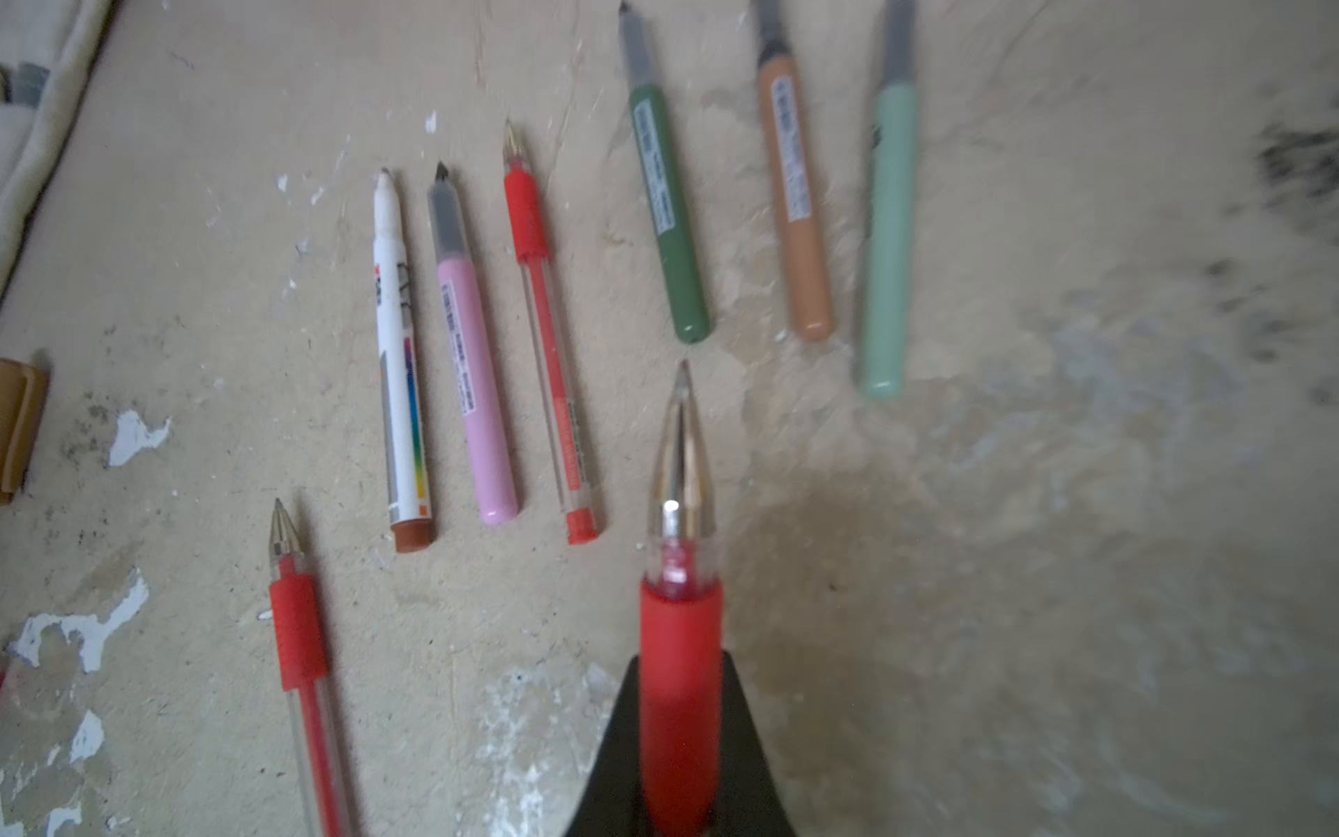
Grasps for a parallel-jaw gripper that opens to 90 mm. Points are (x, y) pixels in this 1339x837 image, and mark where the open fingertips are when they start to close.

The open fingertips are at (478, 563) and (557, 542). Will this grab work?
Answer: No

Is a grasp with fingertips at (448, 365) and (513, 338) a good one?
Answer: Yes

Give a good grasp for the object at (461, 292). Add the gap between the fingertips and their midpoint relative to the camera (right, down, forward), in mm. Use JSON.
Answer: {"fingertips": [[444, 340], [510, 311]], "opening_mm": 25, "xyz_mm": [-61, -27, 152]}

